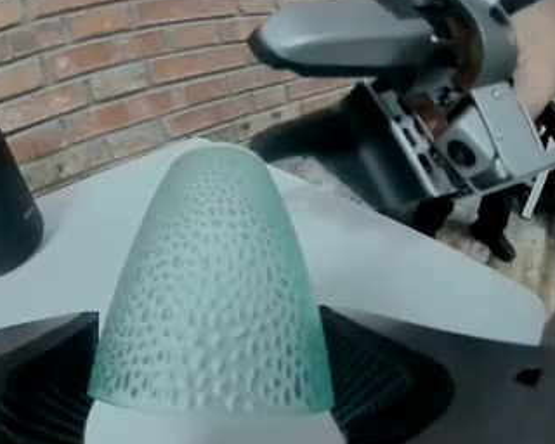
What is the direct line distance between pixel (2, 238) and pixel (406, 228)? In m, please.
about 0.436 m

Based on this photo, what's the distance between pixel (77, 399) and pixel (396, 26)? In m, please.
about 0.182 m

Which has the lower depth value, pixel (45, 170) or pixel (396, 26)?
pixel (396, 26)

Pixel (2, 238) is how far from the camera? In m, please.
about 0.190 m

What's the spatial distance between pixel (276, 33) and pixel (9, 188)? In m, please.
about 0.317 m

